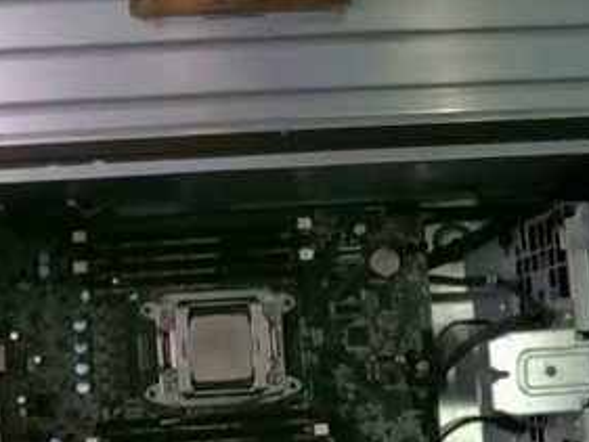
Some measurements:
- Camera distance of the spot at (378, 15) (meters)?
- Approximately 0.627 meters.
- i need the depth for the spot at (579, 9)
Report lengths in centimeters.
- Roughly 64.5 centimeters.
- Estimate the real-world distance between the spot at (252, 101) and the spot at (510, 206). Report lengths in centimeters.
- About 19.3 centimeters apart.
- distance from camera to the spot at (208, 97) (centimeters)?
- The camera is 60.2 centimeters from the spot at (208, 97).
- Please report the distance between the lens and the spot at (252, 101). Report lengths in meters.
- About 0.604 meters from the camera.
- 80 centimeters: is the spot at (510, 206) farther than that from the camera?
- no
